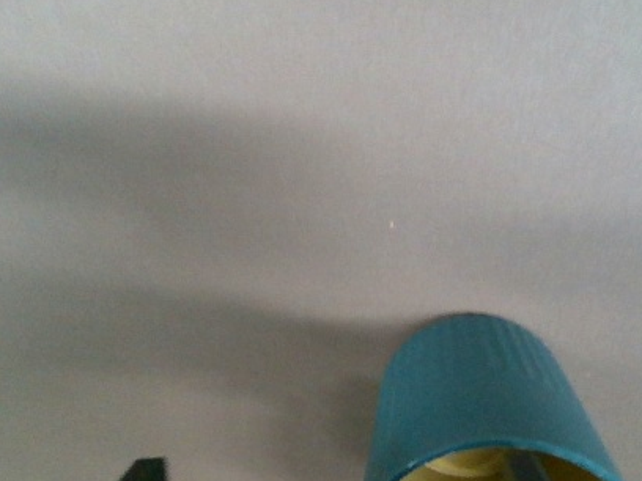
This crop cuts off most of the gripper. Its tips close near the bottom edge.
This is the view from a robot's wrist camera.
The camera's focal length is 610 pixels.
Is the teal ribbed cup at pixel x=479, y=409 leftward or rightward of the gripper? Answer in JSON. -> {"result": "right"}
